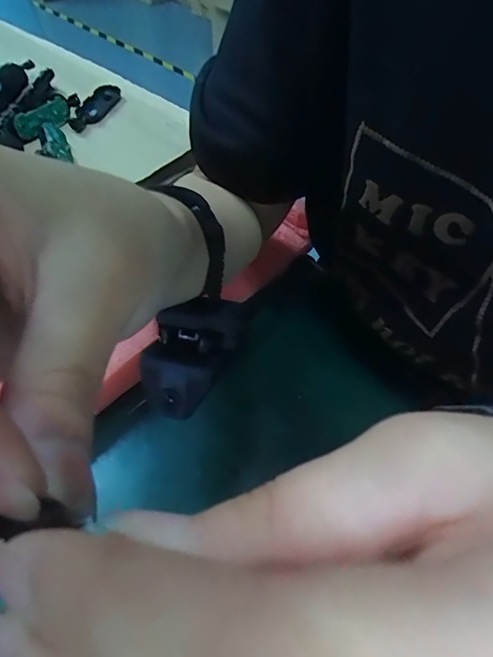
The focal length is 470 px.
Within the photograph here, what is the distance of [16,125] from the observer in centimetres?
31.2

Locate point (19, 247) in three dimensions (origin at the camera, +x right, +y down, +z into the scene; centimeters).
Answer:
(-4.5, -1.6, 9.2)

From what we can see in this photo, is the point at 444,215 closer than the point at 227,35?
Yes

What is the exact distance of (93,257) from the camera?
96 millimetres

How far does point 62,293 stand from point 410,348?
0.23 metres

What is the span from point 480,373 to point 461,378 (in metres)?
0.01

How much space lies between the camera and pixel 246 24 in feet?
0.84

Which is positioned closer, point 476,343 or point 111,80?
point 476,343

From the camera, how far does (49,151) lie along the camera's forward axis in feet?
0.97

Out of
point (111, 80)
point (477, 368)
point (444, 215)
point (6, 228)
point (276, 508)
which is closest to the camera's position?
point (276, 508)

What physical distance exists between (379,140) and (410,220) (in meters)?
0.04

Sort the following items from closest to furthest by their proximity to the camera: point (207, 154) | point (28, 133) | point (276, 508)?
point (276, 508), point (207, 154), point (28, 133)

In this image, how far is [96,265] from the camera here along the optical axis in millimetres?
96

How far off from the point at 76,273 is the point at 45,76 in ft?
1.07

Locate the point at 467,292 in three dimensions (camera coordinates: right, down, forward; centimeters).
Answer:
(11.1, -1.8, 23.4)

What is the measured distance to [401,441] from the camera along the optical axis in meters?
0.07

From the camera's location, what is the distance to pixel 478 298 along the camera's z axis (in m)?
0.23

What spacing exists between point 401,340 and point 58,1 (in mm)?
2402

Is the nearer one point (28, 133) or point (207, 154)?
point (207, 154)

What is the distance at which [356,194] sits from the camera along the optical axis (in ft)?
0.79

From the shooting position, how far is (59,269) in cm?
9.3

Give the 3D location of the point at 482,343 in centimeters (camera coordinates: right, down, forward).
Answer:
(11.7, 0.8, 23.1)

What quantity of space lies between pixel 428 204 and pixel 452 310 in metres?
0.06
